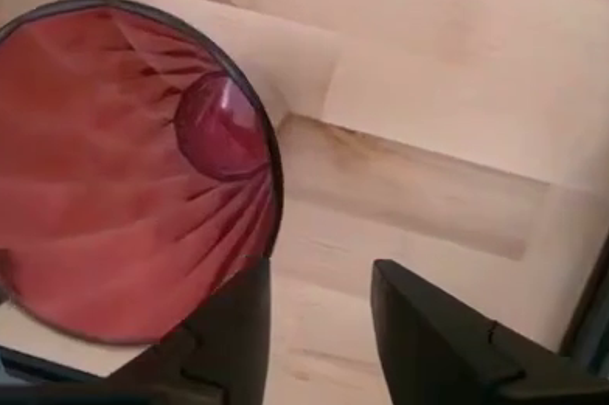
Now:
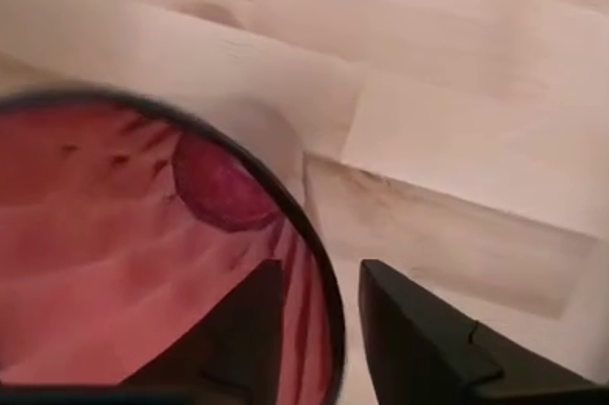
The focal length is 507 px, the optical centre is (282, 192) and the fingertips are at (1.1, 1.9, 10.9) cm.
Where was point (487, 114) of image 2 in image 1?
[447, 75]
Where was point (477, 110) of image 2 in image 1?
[438, 72]
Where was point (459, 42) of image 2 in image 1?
[420, 13]
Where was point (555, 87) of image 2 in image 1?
[505, 50]
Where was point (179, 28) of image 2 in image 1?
[179, 7]
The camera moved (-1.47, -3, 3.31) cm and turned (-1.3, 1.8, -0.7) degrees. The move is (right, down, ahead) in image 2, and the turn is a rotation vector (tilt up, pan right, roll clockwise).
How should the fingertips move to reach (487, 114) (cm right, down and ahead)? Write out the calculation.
In image 1: (447, 75)
Lens distortion: small
Corrected for the turn = (447, 75) rotated by (1.3, -1.8, 0.7) degrees = (432, 66)
Shift in x = 432 - 487 = -55 px
Pixels from centre = 432 - 282 = 150 px
Depth = (focal length * move right - pixels from centre * move ahead) / shift = (507 * (-1.47) - 150 * 3.31) / (-55) = (-745.29 - 496.5) / (-55) = -1241.79 / (-55) = 22.6 cm
Right of the camera = (x - centre x) * depth / focal length = (487 - 282) * 22.6 / 507 = 9.1 cm
Down from the camera = (y - centre y) * depth / focal length = (114 - 192) * 22.6 / 507 = -3.5 cm
Offset = (right, down, depth) - fingertips = (9.1, -3.5, 22.6) - (1.1, 1.9, 10.9) = (8.0, -5.4, 11.7) cm
Between the fingers? no
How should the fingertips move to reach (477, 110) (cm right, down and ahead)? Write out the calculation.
In image 1: (438, 72)
Lens distortion: small
Corrected for the turn = (438, 72) rotated by (1.3, -1.8, 0.7) degrees = (423, 63)
Shift in x = 423 - 477 = -54 px
Pixels from centre = 423 - 282 = 141 px
Depth = (focal length * move right - pixels from centre * move ahead) / shift = (507 * (-1.47) - 141 * 3.31) / (-54) = (-745.29 - 466.71) / (-54) = -1212 / (-54) = 22.4 cm
Right of the camera = (x - centre x) * depth / focal length = (477 - 282) * 22.4 / 507 = 8.6 cm
Down from the camera = (y - centre y) * depth / focal length = (110 - 192) * 22.4 / 507 = -3.6 cm
Offset = (right, down, depth) - fingertips = (8.6, -3.6, 22.4) - (1.1, 1.9, 10.9) = (7.5, -5.5, 11.5) cm
Between the fingers? no
